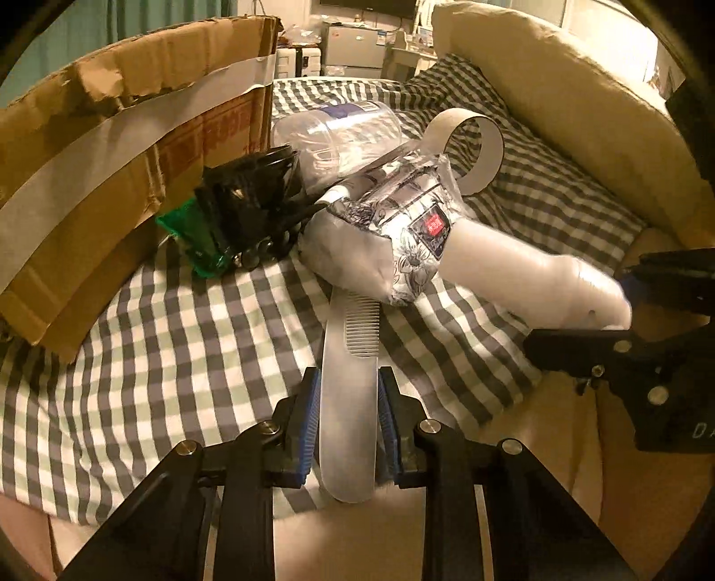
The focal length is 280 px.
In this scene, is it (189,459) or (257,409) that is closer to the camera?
(189,459)

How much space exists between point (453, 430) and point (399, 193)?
0.105 m

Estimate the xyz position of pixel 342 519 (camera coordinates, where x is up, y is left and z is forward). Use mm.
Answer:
(-88, 2, 90)

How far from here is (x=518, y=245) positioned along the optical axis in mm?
100

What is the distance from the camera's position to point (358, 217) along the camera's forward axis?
119mm

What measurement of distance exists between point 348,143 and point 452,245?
10.5 centimetres

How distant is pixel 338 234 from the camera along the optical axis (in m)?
0.124

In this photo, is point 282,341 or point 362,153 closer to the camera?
point 282,341

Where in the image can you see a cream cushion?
[580,116]

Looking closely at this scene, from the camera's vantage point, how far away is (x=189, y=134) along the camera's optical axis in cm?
14.2

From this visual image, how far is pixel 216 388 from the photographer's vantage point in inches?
4.84

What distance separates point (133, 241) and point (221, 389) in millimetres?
121

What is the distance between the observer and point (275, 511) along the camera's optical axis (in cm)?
8.9

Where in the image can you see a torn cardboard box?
(111,170)

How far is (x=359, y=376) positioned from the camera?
0.389 feet

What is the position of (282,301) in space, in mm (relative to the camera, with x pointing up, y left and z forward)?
(3, 36, 152)

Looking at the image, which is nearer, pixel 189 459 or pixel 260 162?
pixel 189 459

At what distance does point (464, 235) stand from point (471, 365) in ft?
0.229

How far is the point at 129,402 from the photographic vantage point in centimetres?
10.9

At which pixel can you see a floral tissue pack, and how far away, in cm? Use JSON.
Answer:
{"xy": [393, 232], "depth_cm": 11.3}

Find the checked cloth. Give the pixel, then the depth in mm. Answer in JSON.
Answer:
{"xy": [178, 358], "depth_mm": 129}

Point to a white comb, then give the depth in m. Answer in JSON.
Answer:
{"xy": [350, 376], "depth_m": 0.119}
